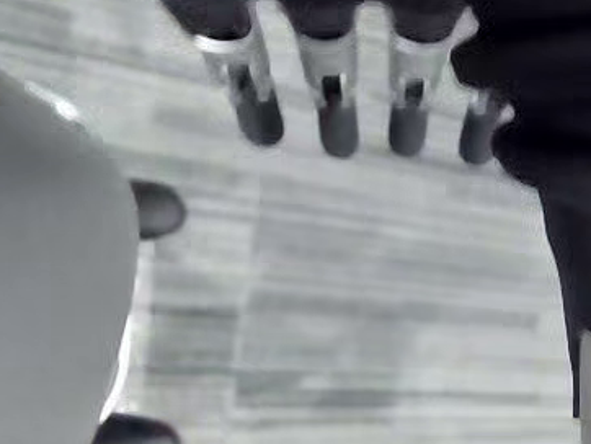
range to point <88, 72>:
60.2 centimeters
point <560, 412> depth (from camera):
74.0 centimeters
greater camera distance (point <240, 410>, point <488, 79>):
point <240, 410>
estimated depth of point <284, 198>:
64.5 centimeters
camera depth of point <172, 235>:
61.7 centimeters
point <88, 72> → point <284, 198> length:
25.4 centimeters
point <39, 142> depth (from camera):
18.6 centimeters
